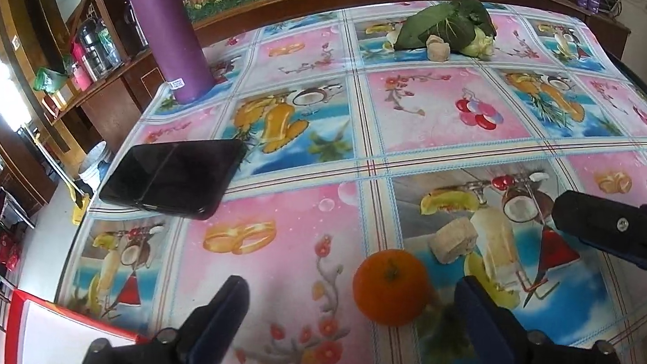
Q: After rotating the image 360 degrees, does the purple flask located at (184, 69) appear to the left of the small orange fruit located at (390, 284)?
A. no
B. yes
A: B
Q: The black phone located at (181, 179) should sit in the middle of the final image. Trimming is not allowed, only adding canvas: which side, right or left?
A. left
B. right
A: A
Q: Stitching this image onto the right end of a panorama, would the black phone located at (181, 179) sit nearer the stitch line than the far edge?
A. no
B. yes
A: B
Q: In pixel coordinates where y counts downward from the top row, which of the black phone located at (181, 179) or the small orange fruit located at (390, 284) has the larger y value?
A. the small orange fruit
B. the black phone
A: A
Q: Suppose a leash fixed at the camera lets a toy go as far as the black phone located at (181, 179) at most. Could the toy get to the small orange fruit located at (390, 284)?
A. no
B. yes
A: B
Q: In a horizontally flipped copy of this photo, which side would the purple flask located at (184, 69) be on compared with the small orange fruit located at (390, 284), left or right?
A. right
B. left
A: A
